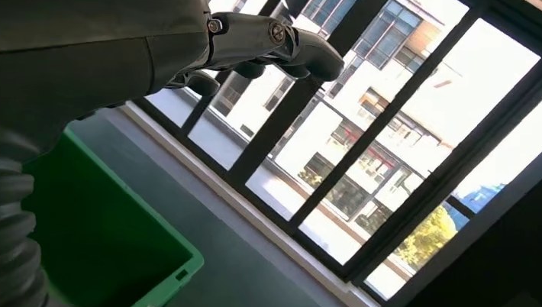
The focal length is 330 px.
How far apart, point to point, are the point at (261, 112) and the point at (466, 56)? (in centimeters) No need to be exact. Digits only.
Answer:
153
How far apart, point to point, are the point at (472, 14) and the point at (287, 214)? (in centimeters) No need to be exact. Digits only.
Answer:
198
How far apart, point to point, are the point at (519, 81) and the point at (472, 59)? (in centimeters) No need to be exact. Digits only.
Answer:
35
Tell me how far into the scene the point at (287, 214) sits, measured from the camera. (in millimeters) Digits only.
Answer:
2748
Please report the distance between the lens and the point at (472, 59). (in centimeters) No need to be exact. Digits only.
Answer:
243
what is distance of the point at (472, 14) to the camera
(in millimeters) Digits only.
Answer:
2365
